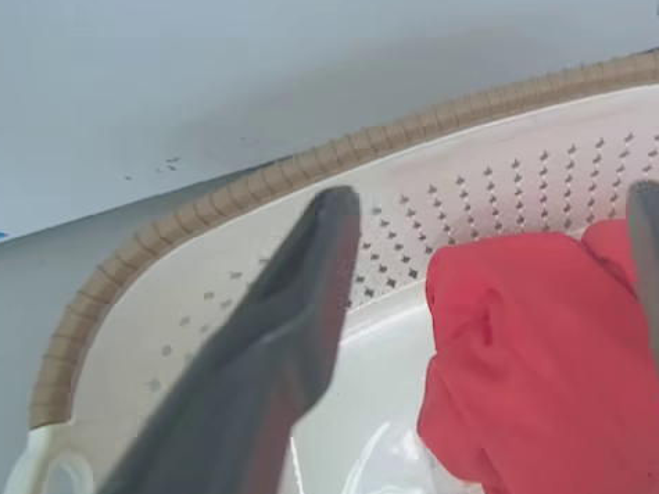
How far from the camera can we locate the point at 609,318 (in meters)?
0.285

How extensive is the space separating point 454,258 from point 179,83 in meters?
0.137

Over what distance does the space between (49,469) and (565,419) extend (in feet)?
0.579

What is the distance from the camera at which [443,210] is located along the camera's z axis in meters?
0.298

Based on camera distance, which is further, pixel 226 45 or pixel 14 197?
pixel 14 197

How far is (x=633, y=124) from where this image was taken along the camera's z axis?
0.249 meters

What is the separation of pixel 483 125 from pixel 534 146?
29mm

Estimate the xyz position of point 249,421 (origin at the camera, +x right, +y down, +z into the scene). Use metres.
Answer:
(-0.008, 0.018, 0.080)

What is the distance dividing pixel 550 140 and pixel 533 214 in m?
0.065

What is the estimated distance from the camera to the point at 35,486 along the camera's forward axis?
0.809 ft

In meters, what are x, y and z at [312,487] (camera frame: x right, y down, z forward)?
(-0.006, 0.122, 0.377)

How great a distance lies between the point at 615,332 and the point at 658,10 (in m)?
0.159

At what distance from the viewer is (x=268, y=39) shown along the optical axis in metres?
0.280

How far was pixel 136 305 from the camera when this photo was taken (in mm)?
278

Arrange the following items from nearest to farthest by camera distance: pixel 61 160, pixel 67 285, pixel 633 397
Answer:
pixel 633 397
pixel 61 160
pixel 67 285

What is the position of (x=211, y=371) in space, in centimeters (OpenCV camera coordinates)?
(-1.2, 1.3, 8.3)

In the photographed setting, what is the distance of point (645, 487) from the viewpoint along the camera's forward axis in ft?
0.868

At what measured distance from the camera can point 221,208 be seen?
263 millimetres

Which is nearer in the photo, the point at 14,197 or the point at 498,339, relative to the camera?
the point at 498,339

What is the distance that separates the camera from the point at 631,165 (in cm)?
27.6

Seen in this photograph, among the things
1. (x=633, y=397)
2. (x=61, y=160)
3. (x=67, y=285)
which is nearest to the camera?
(x=633, y=397)

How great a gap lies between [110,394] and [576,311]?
0.592ft
